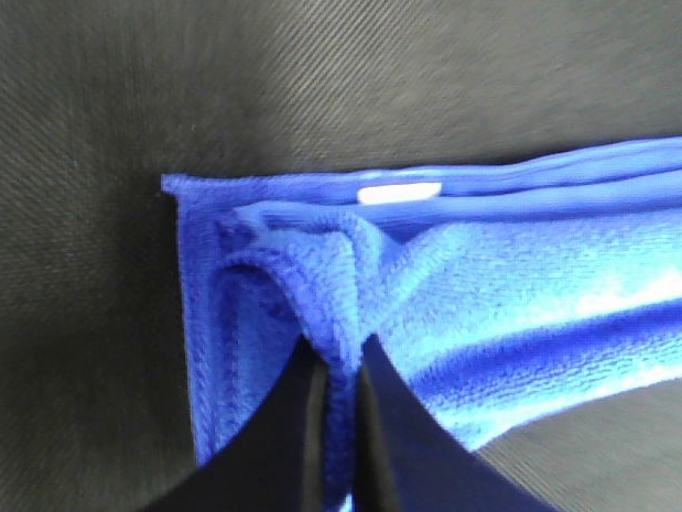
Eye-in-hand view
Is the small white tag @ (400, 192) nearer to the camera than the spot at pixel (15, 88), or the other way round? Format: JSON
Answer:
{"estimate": "spot at pixel (15, 88)"}
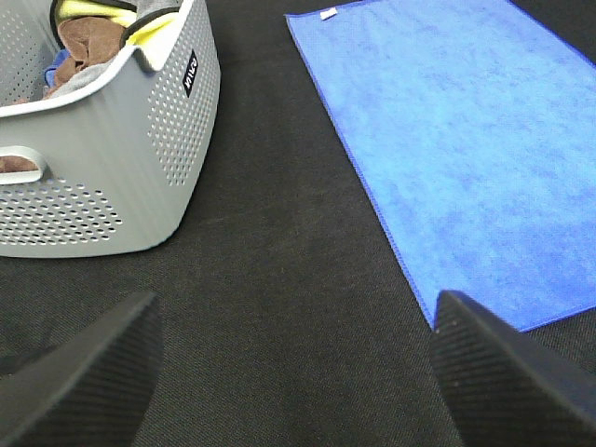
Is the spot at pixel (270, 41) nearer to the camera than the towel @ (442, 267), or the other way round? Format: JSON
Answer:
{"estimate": "towel @ (442, 267)"}
